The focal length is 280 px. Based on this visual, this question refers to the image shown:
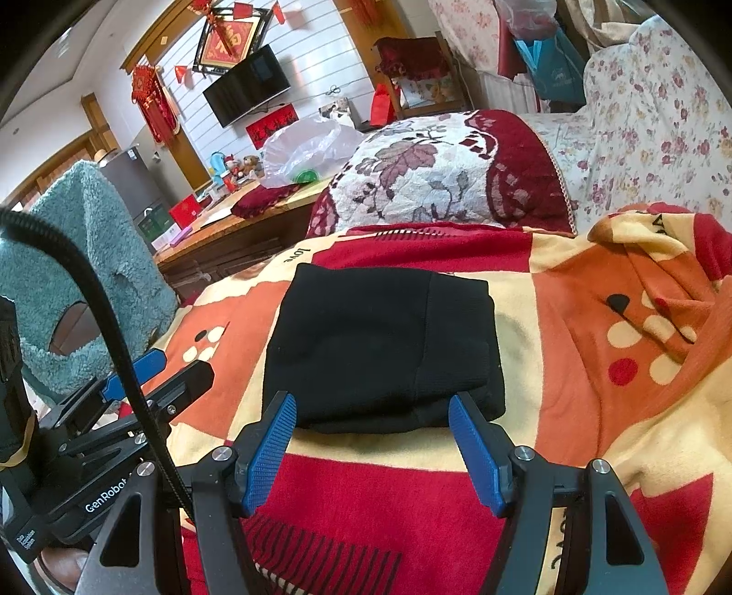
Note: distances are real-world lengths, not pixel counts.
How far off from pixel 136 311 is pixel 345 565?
0.590 metres

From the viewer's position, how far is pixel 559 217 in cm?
36.4

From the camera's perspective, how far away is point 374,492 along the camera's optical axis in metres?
0.197

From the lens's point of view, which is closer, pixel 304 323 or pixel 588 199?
pixel 304 323

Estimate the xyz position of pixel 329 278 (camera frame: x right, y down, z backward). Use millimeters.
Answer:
(-36, -43, -260)

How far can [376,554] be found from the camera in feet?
0.526

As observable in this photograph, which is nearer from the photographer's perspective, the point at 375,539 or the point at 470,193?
the point at 375,539

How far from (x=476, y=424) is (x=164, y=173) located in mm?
3480

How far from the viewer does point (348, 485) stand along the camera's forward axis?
206 millimetres

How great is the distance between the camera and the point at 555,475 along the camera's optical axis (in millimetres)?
59

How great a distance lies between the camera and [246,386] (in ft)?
1.039

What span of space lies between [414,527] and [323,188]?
2.642 ft

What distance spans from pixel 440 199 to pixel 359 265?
0.641 ft

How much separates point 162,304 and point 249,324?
30.9 cm

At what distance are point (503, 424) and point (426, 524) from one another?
0.102 metres

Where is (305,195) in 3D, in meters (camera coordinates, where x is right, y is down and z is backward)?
(-0.184, -0.380, -0.752)

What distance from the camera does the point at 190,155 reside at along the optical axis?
197.1 centimetres

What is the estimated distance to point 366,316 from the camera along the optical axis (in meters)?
0.233

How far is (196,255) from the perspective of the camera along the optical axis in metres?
1.064

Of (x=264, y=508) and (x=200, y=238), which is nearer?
(x=264, y=508)

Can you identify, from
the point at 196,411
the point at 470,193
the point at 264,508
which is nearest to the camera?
the point at 264,508

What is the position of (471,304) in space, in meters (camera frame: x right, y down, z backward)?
(0.084, -0.017, -0.219)

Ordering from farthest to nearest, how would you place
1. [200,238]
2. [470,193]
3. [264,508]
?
[200,238]
[470,193]
[264,508]
